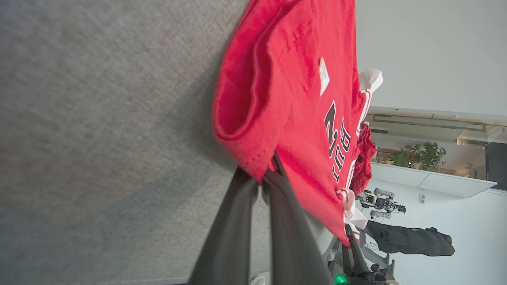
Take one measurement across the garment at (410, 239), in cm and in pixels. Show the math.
Real size ≈ 20.2 cm
Opposite edges: (409, 253), (411, 228)
Size in the image = √((411 − 409)² + (253 − 228)²) = 25 px
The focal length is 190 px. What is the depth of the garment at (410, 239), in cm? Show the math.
Depth = focal length × real size / size in the image = 190 × 20.2 / 25 = 153.5 cm
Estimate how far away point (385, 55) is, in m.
0.688
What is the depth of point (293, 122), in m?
0.135
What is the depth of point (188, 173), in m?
0.093
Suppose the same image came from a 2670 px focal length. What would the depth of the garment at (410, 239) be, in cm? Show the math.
Depth = focal length × real size / size in the image = 2670 × 20.2 / 25 = 2157.4 cm
